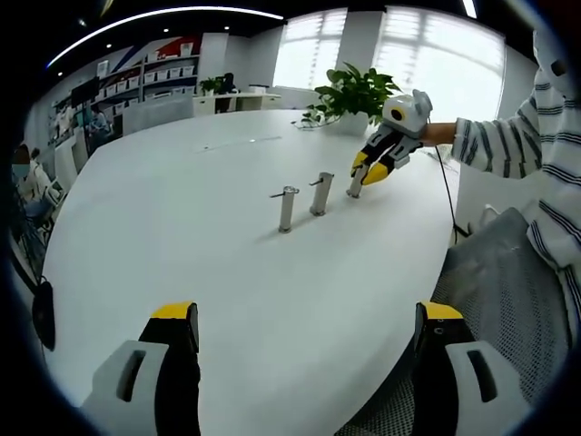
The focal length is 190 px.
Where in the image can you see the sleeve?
[508,136]

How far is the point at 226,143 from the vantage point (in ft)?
1.62

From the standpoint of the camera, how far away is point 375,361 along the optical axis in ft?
0.46

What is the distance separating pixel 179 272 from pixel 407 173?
0.66 metres

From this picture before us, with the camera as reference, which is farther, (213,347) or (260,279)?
(260,279)

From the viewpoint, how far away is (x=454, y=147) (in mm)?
271

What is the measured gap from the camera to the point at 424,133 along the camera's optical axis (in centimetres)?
26.9

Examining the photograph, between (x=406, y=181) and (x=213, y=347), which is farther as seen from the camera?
(x=406, y=181)

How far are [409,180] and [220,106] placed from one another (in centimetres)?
389.2

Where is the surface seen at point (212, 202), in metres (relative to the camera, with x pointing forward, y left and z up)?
(0.282, 0.144, 0.031)

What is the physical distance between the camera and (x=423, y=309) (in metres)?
0.09

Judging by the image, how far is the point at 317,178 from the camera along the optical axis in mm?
397

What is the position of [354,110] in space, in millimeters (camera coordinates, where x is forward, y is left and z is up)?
(705, -220, 476)

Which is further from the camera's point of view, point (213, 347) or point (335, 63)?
point (335, 63)

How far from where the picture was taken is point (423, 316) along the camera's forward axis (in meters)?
0.08

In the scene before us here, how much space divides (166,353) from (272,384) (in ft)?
0.36

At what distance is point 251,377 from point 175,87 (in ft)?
17.45

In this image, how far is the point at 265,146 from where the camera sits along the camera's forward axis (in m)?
0.51
